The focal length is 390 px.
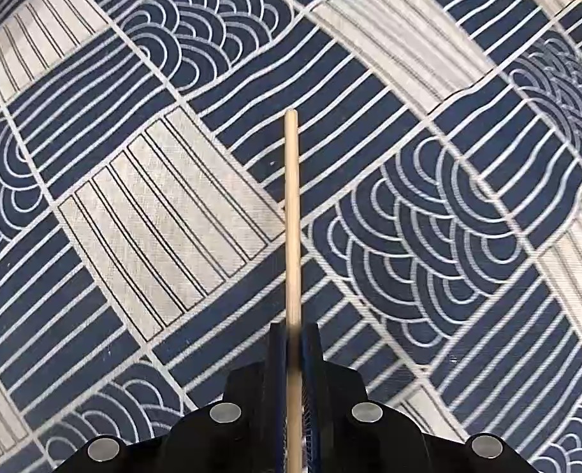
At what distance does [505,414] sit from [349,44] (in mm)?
180

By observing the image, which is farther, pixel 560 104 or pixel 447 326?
pixel 560 104

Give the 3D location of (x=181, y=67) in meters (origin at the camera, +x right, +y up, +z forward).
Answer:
(-0.050, 0.078, 0.166)

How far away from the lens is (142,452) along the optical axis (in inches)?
2.63

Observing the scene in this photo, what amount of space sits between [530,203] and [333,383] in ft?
0.42

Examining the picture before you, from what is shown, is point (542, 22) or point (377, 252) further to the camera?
point (542, 22)

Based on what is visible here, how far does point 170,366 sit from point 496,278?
13.6cm

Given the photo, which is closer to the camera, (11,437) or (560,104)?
(11,437)

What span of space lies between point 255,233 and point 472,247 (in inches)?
3.48

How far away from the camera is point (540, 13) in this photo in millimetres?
176

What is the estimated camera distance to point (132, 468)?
0.205 ft

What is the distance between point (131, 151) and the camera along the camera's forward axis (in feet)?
0.52

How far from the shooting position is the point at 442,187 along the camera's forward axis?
156mm

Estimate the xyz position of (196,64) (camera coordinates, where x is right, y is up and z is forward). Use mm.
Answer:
(-43, 80, 167)

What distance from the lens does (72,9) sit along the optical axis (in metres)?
0.18

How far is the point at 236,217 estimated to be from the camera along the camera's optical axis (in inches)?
5.99

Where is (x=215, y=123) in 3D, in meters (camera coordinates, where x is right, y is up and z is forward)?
(-0.032, 0.048, 0.160)

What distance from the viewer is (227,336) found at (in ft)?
0.47

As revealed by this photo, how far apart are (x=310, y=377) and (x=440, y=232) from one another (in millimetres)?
90

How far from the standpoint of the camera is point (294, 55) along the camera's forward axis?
0.17m

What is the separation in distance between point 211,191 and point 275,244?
0.03 meters
